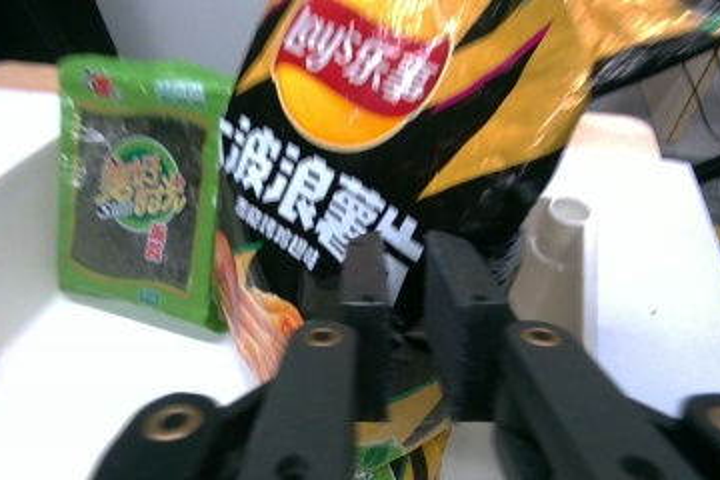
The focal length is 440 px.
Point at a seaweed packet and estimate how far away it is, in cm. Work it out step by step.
Location: (143, 107)
Edge pixels: (137, 303), (147, 62)
Apparent size = √((147 - 137)² + (303 - 62)²) = 241 px
True size ≈ 12.8 cm
Depth = focal length · true size / apparent size = 440 · 12.8 / 241 = 23.4 cm
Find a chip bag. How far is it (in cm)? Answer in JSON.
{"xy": [411, 101], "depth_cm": 10.7}
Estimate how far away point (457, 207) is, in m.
0.101
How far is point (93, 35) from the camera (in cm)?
133.5
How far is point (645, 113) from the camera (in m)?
1.411
